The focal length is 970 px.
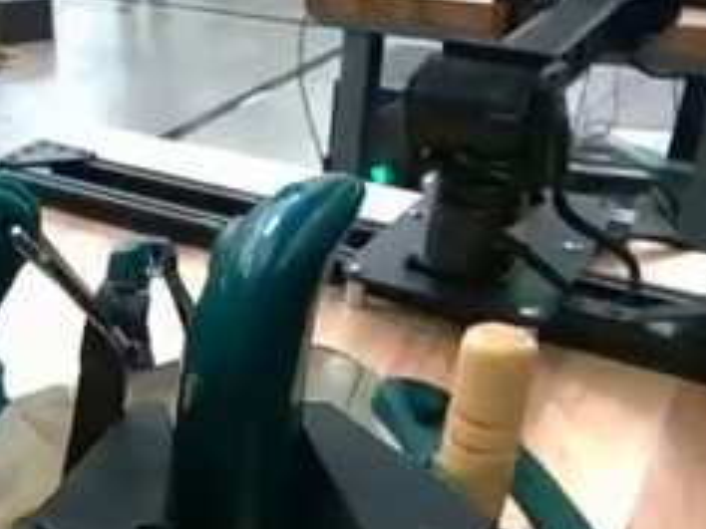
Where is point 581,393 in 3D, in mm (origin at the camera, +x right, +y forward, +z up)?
(125, 584, -73)

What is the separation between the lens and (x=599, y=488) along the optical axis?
0.505m

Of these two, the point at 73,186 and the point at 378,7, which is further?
the point at 378,7

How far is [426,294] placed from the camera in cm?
62.8

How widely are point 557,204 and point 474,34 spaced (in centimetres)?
114.5

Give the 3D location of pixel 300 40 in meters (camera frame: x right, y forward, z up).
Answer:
(-0.269, 4.792, 1.084)

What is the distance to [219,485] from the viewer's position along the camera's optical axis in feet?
0.290

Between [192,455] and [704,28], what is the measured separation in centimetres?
156.0

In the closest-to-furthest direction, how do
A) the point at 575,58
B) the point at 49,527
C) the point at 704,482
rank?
the point at 49,527, the point at 704,482, the point at 575,58

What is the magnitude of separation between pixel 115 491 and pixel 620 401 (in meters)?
0.533

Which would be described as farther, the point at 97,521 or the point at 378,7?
the point at 378,7

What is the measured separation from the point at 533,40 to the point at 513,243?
13.8 cm

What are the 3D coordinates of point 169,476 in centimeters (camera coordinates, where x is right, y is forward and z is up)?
(-1.6, 8.4, -1.9)

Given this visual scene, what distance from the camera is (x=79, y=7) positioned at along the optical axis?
16.871 feet

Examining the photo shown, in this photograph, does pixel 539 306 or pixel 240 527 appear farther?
pixel 539 306

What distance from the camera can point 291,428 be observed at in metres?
0.093

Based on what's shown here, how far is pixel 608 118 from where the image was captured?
11.261 feet

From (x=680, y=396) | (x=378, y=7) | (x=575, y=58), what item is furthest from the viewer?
(x=378, y=7)

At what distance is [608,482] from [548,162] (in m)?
0.191

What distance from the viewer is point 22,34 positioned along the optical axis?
4474mm

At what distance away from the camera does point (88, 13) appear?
200.87 inches

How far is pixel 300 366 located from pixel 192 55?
14.987ft

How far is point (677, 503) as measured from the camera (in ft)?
1.641
